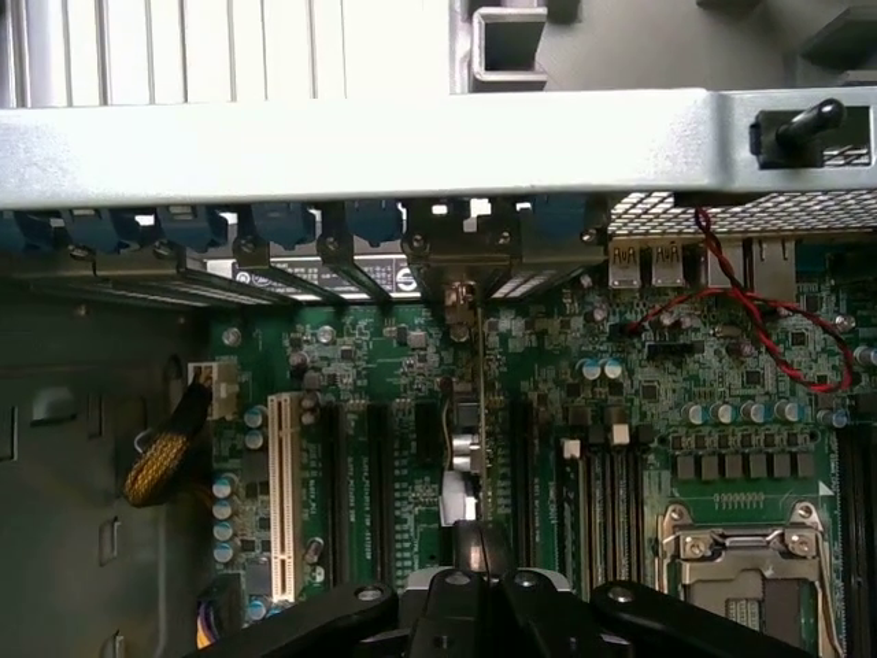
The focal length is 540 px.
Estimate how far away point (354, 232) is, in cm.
12.1
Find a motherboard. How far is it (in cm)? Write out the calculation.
Pixel: (655, 458)
Endpoints: (214, 466), (842, 466)
Apparent span = 842 − 214 = 628 px
True span ≈ 27.7 cm
Distance from the camera = focal length × true span / apparent span = 540 × 27.7 / 628 = 23.8 cm
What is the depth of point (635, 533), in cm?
23.3
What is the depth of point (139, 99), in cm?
26.5
